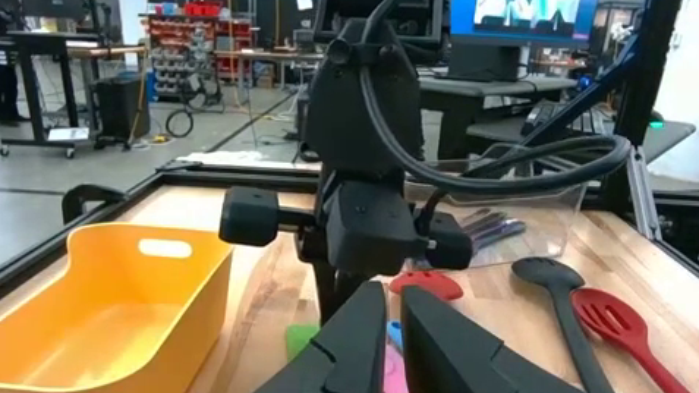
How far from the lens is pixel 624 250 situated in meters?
0.60

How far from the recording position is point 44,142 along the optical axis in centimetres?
341.6

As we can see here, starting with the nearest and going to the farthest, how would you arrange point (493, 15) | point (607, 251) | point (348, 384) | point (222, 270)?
1. point (348, 384)
2. point (222, 270)
3. point (607, 251)
4. point (493, 15)

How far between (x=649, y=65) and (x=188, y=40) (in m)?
4.25

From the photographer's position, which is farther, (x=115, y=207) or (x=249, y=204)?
(x=115, y=207)

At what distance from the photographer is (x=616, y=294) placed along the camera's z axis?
19.64 inches

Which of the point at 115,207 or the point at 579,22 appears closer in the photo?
the point at 115,207

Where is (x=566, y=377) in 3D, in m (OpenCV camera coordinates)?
(0.172, 0.143, 0.367)

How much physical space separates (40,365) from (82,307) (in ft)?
0.23

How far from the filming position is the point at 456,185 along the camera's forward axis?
212 millimetres

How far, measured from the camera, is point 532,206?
57.5 centimetres

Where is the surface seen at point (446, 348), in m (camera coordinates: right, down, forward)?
(0.015, 0.024, 0.073)

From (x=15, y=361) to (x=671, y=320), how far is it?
56.5 cm

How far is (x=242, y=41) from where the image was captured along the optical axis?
4430 mm

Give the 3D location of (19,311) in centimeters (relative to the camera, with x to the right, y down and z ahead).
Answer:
(-23.6, 8.2, 33.2)

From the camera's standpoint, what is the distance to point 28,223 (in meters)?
2.35

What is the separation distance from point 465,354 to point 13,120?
183.02 inches

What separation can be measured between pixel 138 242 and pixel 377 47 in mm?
298

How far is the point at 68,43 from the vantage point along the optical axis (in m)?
3.32

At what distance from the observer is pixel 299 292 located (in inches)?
18.41

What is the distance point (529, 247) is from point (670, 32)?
1.224 feet

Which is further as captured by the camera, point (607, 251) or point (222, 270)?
point (607, 251)

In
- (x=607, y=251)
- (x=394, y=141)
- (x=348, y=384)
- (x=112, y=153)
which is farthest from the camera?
(x=112, y=153)
